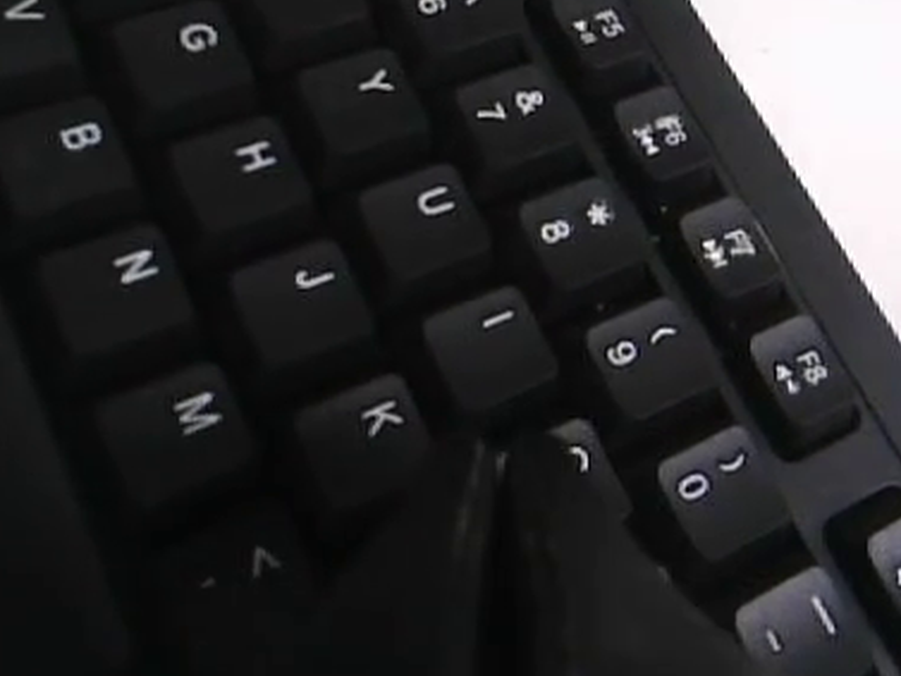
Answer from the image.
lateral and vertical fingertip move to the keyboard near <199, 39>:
Left 1.5in; up 1.8in
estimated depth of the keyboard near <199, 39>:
6.1in
